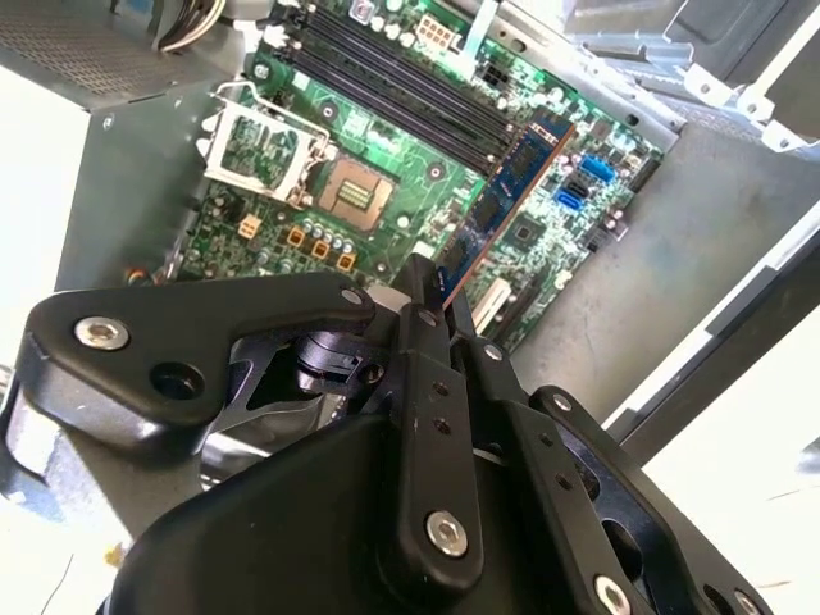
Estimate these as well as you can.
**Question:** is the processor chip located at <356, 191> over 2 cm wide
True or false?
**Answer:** True.

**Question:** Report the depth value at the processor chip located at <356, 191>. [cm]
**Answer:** 32.9 cm.

